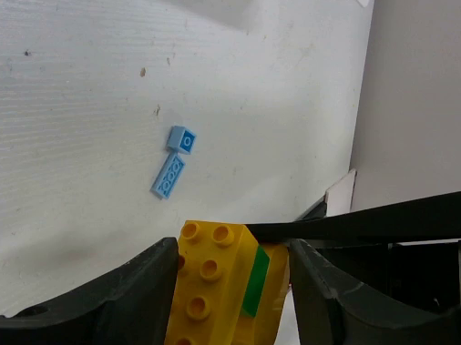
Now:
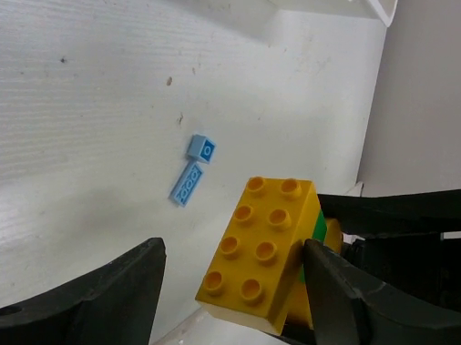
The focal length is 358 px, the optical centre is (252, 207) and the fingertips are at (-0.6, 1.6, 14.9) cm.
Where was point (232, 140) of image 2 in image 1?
[214, 130]
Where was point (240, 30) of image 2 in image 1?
[216, 18]
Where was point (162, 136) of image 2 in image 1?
[139, 129]
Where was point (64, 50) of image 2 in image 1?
[27, 43]
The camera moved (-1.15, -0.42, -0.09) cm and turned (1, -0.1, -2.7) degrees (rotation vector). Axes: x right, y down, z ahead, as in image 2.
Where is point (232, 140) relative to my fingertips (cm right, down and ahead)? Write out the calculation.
Same point in image 1: (214, 130)
Lens distortion: small
Corrected for the turn = (214, 130) rotated by (-1, 0.1, 2.7) degrees = (218, 135)
Parallax in x = 218 - 232 = -14 px
Pixels from centre = 218 - 252 = -34 px
Depth = (focal length · move right - pixels from centre · move ahead) / parallax = (358 · (-1.15) - (-34) · (-0.09)) / (-14) = (-411.7 - 3.06) / (-14) = -414.76 / (-14) = 29.6 cm
Right of the camera = (x - centre x) · depth / focal length = (232 - 252) · 29.6 / 358 = -1.7 cm
Down from the camera = (y - centre y) · depth / focal length = (140 - 207) · 29.6 / 358 = -5.5 cm
Offset = (right, down, depth) - fingertips = (-1.7, -5.5, 29.6) - (-0.6, 1.6, 14.9) = (-1.1, -7.1, 14.7) cm
Would closing now pinch that exact spot? no
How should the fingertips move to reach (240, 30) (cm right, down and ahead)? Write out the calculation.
Same point in image 1: (216, 18)
Lens distortion: small, but there's too little parallax to triangulate reliably
Depth ≈ 27.2 cm
Right of the camera ≈ -0.9 cm
Down from the camera ≈ -13.6 cm
Offset = (right, down, depth) - fingertips = (-0.9, -13.6, 27.2) - (-0.6, 1.6, 14.9) = (-0.3, -15.2, 12.3) cm
Would closing now pinch that exact spot? no
